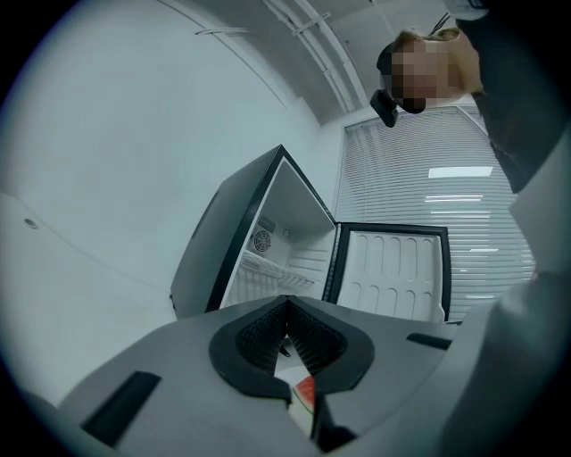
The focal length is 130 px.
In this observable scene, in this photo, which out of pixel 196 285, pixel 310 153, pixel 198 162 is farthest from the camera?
pixel 310 153

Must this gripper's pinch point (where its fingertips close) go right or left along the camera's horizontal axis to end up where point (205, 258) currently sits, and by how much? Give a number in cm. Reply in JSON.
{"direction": "left", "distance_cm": 17.4}

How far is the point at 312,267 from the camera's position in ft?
1.732

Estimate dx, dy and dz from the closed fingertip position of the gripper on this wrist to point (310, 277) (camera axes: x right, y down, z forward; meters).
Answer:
(0.091, 0.136, 0.406)

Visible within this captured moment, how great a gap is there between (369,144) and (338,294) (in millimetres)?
1052

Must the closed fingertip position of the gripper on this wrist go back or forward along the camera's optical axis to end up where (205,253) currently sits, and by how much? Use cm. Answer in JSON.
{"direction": "forward", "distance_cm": 15.4}

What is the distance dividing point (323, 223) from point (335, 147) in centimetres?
82.2

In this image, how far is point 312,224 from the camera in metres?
0.557

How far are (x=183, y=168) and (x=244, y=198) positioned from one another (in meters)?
0.383

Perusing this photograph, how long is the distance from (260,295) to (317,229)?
0.364 m

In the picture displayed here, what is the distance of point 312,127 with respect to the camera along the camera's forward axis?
117.6 centimetres

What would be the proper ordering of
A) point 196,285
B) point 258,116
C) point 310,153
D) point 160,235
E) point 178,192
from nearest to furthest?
point 196,285, point 160,235, point 178,192, point 258,116, point 310,153

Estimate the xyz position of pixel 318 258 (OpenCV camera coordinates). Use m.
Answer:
(0.137, 0.117, 0.531)

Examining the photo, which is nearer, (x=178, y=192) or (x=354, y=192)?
(x=178, y=192)

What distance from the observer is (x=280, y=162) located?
302mm

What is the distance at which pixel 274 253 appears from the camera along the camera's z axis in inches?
22.29

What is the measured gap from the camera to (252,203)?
244 millimetres

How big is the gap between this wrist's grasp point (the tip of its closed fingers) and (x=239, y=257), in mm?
140

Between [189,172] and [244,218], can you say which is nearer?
[244,218]

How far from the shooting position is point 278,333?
8.7cm

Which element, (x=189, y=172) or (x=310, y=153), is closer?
(x=189, y=172)

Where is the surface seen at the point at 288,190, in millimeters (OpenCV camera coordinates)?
(10, -122, 409)

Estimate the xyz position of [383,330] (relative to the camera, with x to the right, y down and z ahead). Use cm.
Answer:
(4.9, 5.0, 4.9)

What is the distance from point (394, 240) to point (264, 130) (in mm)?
889

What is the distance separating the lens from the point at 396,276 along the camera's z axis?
14.06 inches

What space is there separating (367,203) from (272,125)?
2.530 ft

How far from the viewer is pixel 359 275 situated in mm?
424
